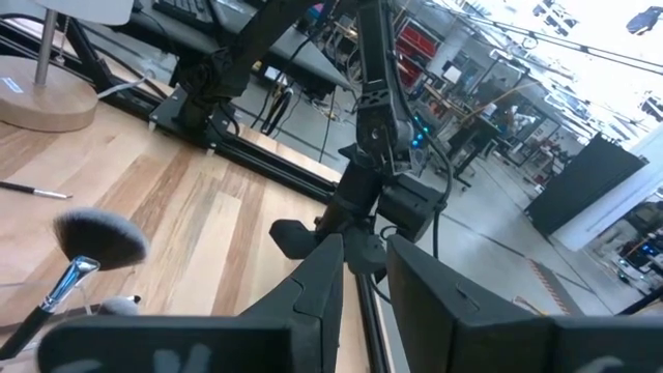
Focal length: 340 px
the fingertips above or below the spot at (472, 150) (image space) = below
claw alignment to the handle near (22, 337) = 0.233m to the left and 0.128m down
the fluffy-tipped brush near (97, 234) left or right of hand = left
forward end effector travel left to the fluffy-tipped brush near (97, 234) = 0.124m
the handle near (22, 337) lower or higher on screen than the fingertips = lower
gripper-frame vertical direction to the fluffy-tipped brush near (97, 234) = down
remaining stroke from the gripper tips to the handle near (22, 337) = 0.090m
